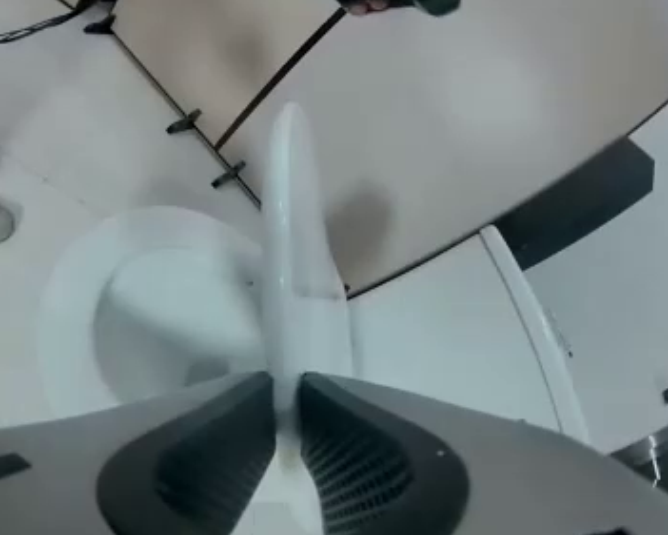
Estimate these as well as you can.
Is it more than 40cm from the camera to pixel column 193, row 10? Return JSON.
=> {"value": true}
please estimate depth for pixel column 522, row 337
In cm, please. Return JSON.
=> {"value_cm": 34.4}
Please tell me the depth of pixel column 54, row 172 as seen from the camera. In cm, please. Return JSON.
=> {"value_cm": 52.5}
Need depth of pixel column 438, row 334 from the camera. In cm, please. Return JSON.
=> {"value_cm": 43.0}
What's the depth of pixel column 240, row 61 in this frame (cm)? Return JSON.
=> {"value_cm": 86.4}
